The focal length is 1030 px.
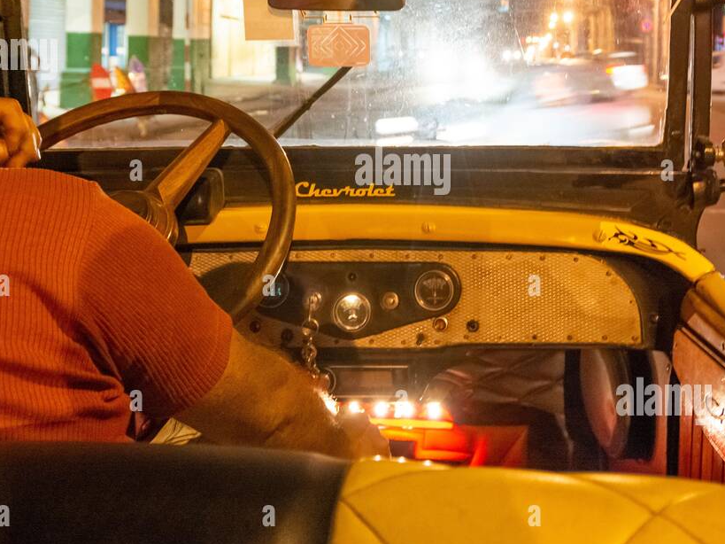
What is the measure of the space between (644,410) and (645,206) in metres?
0.60

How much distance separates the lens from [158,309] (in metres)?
1.41

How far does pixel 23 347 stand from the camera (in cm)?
134

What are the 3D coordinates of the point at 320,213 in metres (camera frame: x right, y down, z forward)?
(-0.12, -0.16, 2.83)

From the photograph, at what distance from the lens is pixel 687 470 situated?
2.69 meters

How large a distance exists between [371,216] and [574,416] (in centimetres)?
132

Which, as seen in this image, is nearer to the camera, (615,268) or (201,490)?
(201,490)

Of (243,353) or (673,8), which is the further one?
(673,8)

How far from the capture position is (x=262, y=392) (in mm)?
1609

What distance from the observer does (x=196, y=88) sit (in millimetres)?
3537

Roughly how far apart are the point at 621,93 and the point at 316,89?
94cm

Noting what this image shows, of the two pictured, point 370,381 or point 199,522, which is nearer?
point 199,522

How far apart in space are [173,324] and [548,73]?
78.4 inches

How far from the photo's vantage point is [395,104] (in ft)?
10.2

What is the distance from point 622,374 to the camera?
3.11m

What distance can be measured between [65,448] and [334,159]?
6.72 feet

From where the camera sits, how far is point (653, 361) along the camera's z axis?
2882mm

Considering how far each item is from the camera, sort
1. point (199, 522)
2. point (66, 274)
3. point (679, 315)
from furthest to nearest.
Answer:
point (679, 315)
point (66, 274)
point (199, 522)

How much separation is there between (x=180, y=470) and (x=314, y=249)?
1784mm

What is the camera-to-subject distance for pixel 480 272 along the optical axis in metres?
2.86

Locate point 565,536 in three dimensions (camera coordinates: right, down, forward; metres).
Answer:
(0.19, 0.25, 0.98)

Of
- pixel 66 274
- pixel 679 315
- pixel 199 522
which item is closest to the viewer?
pixel 199 522

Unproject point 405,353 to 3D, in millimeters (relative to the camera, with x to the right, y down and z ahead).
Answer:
(125, 233, 2961)
